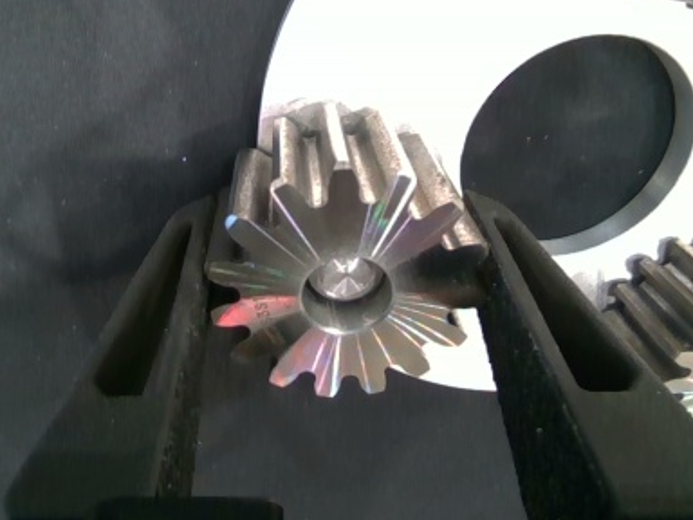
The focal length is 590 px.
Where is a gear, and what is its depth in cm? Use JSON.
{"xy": [343, 197], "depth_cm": 9.5}
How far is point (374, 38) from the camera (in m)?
0.112
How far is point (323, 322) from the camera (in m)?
0.108
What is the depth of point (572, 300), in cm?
8.9
